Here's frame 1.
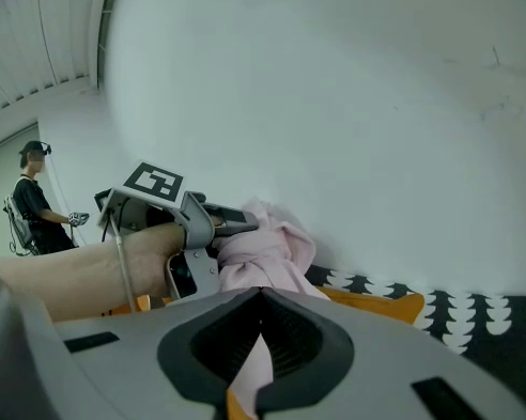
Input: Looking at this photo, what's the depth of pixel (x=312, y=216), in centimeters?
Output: 28.2 cm
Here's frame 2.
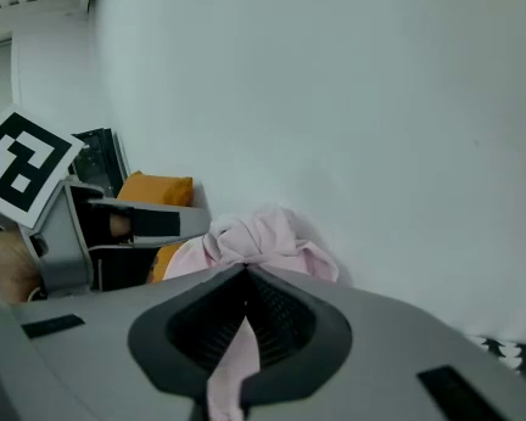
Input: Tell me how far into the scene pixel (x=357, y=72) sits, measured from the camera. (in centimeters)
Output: 15.5 cm
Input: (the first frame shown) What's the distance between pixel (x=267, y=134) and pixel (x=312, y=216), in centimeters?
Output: 16.5 cm
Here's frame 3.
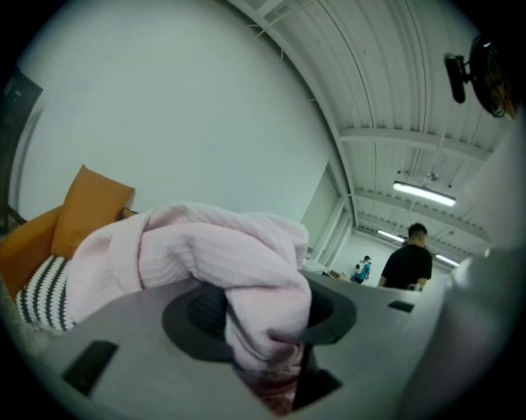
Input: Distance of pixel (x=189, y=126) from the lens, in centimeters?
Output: 69.9 cm
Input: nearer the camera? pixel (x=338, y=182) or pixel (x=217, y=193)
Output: pixel (x=217, y=193)
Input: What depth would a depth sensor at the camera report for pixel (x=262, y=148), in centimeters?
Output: 111.6 cm
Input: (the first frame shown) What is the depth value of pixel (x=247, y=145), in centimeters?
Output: 30.4 cm
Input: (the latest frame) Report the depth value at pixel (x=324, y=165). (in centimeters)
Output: 189.0 cm
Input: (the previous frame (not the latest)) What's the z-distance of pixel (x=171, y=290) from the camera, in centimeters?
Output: 8.0 cm
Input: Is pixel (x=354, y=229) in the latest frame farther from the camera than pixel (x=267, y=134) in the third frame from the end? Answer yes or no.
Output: yes
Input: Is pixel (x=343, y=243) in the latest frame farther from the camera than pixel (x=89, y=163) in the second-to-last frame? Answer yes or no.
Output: yes
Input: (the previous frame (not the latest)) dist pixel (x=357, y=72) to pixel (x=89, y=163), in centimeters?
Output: 167.4 cm
